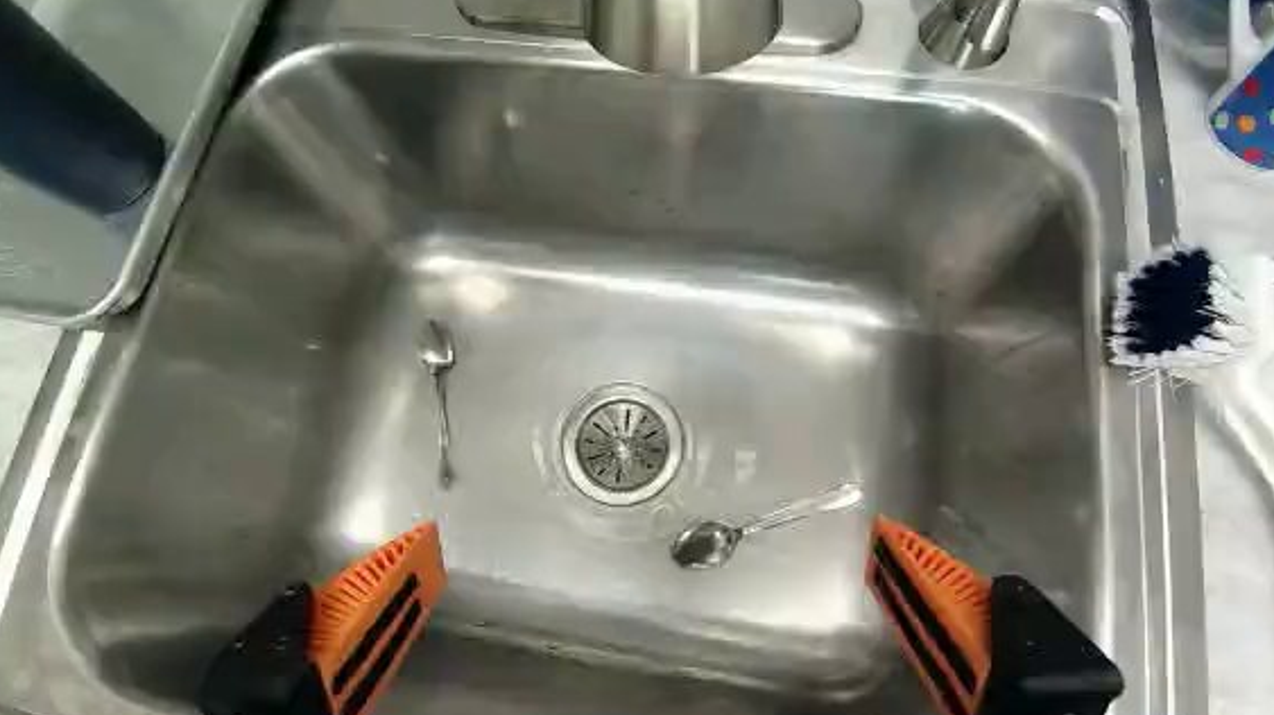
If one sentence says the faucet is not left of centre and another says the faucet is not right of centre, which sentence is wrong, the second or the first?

The second

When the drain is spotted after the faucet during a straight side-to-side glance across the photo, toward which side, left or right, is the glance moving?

Left

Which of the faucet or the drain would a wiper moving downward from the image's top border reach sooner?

The faucet

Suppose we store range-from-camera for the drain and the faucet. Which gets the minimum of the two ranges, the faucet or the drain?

The faucet

